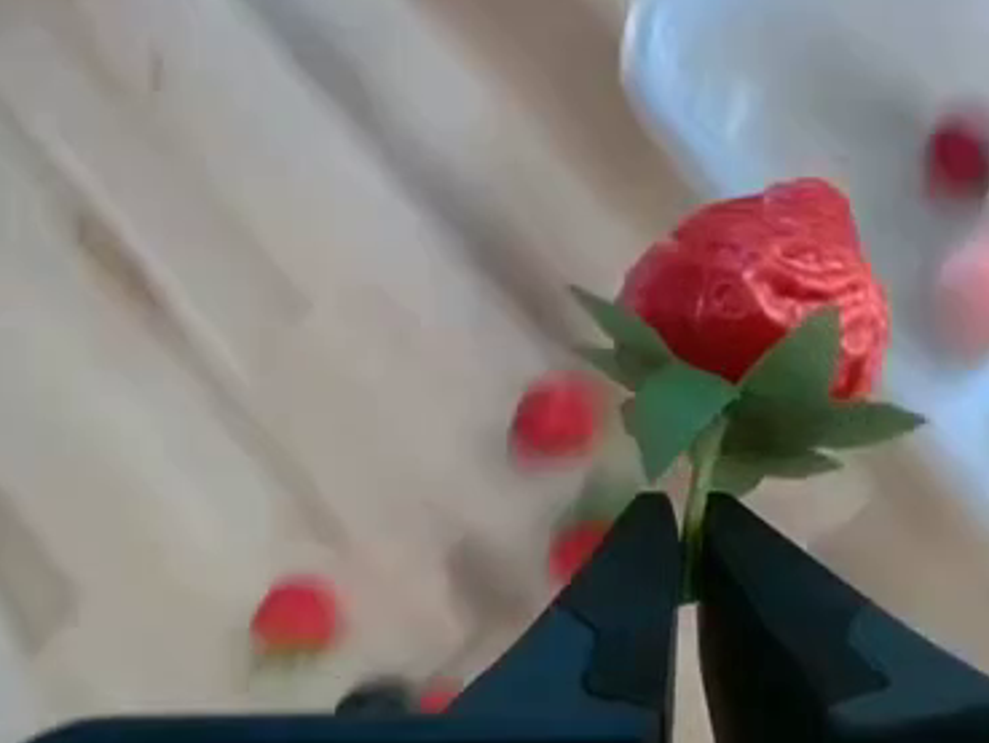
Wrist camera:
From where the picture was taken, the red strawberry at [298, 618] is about 10.8 in away.
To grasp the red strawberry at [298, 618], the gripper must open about 1.0 in.
